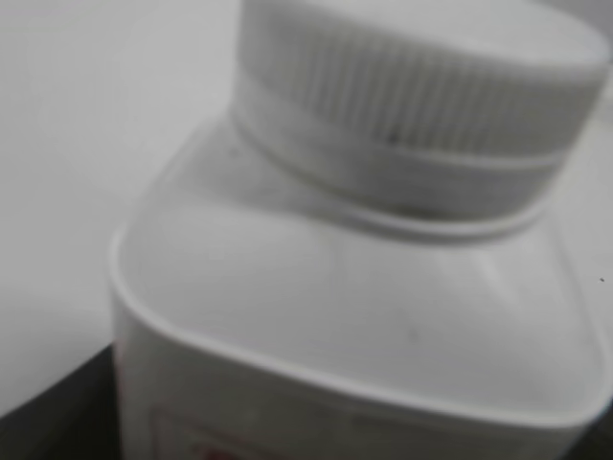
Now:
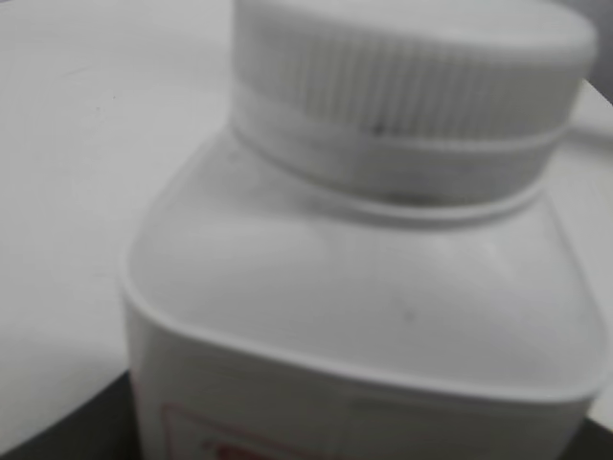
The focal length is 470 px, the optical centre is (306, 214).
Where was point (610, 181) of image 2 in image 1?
out of view
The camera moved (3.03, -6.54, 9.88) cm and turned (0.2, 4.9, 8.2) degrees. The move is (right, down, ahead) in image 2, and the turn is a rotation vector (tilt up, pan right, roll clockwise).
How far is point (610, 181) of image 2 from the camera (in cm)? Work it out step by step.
Same point in image 1: out of view, so can't triangulate
Depth by eye ~ 30.4 cm
